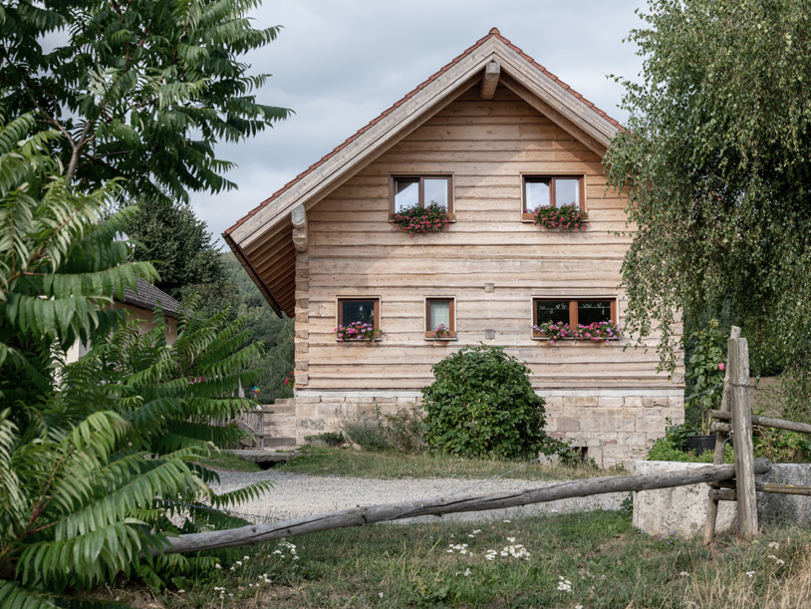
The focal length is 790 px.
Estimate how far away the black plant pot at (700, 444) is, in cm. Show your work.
Endpoints: (685, 444), (715, 442)
True size: about 36.8 cm
Size in pixels = sqrt((715 - 685)^2 + (444 - 442)^2) = 30 px
Distance from the camera = focal length * true size / size in pixels = 790 * 36.8 / 30 = 969.1 cm
